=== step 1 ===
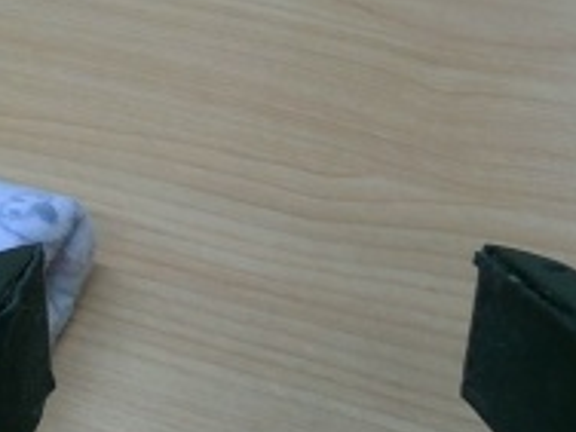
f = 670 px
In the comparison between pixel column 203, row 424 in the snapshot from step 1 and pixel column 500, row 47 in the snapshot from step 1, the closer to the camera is pixel column 203, row 424 in the snapshot from step 1.
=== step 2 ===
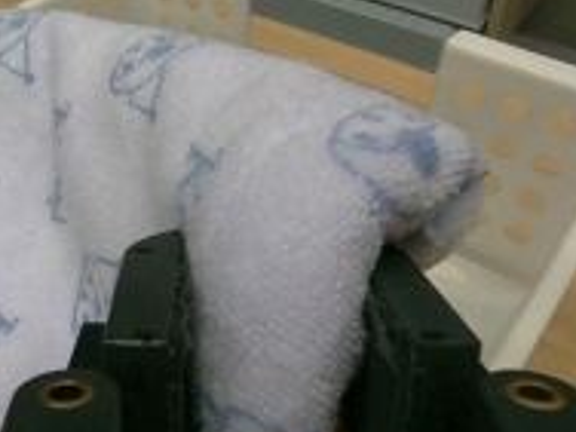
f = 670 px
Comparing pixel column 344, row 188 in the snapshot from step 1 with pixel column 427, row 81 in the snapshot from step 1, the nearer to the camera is pixel column 344, row 188 in the snapshot from step 1.
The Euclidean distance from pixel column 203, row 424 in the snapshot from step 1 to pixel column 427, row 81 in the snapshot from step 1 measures 6 inches.
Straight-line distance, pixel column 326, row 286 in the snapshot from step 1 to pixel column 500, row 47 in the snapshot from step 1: 5 inches.
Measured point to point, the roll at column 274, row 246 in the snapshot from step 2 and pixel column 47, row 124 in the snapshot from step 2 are 4 inches apart.
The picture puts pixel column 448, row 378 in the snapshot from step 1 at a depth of 6 inches.
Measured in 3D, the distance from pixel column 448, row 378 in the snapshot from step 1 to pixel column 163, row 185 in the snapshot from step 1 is 4 inches.
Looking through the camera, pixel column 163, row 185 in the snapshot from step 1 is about 8 inches away.
